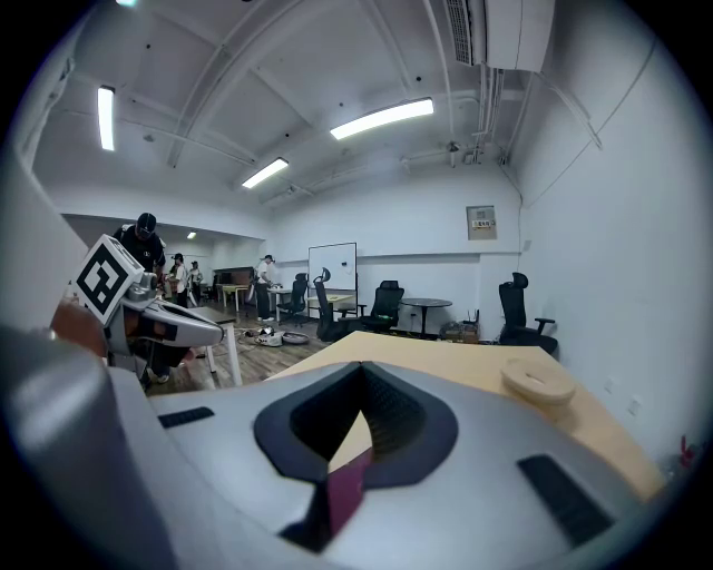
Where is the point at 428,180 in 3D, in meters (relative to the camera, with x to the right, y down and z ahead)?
(1.114, -1.704, 2.536)

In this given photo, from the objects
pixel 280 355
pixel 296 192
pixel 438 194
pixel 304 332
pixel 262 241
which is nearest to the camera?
pixel 280 355

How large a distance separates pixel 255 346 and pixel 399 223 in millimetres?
3080

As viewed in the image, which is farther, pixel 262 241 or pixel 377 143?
pixel 262 241

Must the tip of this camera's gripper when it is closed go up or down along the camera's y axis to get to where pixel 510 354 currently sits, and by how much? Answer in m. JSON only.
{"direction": "down", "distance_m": 0.268}

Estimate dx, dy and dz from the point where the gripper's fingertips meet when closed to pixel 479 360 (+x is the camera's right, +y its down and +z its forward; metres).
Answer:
(0.469, 0.267, 0.446)

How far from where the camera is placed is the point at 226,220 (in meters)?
3.20

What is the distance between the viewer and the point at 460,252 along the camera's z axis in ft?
7.80

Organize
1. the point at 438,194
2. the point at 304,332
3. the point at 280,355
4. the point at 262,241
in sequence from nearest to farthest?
1. the point at 280,355
2. the point at 438,194
3. the point at 304,332
4. the point at 262,241

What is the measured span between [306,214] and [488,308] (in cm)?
414.9

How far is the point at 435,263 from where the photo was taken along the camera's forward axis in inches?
103.59

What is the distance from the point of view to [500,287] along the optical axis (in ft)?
4.75

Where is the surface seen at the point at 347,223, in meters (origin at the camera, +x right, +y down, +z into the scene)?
(-0.331, -1.145, 3.271)

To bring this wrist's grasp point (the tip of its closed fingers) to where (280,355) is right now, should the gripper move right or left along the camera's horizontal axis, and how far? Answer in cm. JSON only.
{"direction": "left", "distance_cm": 112.4}

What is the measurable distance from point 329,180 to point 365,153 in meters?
1.01

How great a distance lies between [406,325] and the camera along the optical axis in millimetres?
2873

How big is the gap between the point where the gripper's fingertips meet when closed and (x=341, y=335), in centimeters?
177.8

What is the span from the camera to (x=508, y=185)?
6.371 ft

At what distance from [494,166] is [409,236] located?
1.91 meters

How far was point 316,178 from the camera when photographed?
3134 millimetres

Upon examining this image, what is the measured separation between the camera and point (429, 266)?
2674 millimetres

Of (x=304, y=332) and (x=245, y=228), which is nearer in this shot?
(x=304, y=332)

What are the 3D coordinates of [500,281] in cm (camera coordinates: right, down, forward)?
(206.9, 1.9, 211.8)

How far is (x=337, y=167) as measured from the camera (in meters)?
2.90

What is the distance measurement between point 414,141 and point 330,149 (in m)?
1.43

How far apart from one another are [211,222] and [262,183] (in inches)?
58.59

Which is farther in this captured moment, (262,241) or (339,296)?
(262,241)
